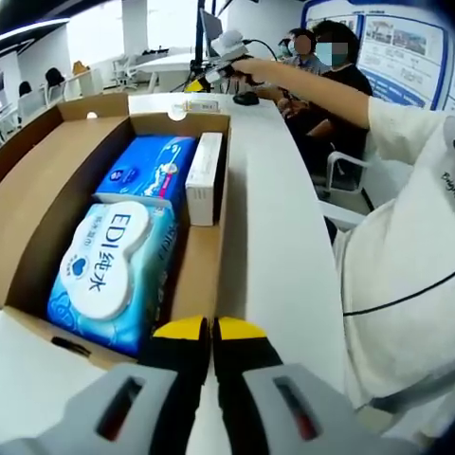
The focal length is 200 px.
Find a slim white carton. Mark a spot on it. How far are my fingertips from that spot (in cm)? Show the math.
Where the fingertips would meet: pixel (200, 307), depth ≈ 12.4 cm
Slim white carton: pixel (204, 178), depth ≈ 19.4 cm
Forward = object depth − fingertip depth = 19.4 − 12.4 = 7.0 cm
Right of the fingertips ≈ 0.2 cm
Down from the fingertips ≈ -10.2 cm
Straight-line distance = √(forward² + right² + down²) = √(7.0² + 0.2² + (-10.2)²) = 12.4 cm
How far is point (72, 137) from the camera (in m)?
0.213
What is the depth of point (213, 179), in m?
0.194
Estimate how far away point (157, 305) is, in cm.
16.1
